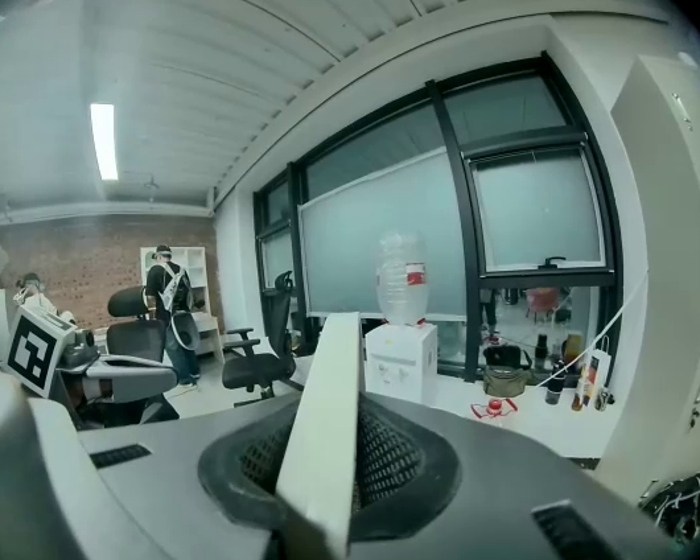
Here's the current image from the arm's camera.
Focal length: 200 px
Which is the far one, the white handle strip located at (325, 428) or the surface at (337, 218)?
surface at (337, 218)
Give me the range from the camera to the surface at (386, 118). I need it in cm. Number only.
147.5
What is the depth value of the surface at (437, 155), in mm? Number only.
1261
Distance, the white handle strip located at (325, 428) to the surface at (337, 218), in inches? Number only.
74.4
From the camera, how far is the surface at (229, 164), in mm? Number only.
2231
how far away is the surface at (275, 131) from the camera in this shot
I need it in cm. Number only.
173.5
